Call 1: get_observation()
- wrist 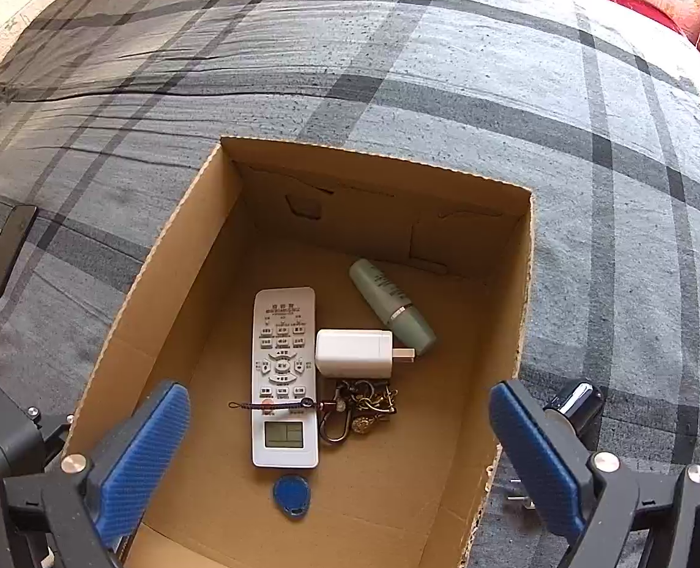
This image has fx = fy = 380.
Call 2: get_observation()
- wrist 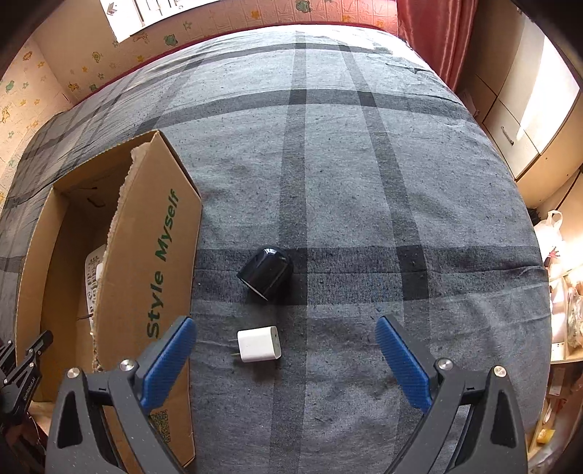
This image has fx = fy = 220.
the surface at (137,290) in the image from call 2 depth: 12.9cm
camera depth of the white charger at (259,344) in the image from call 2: 16.8cm
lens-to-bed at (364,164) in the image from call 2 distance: 24.2cm
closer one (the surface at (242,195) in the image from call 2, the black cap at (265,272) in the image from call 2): the black cap at (265,272) in the image from call 2
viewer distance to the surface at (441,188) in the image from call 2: 22.0cm
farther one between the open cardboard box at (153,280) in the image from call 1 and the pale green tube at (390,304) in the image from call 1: the pale green tube
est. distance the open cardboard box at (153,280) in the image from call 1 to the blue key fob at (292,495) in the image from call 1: 17.3cm
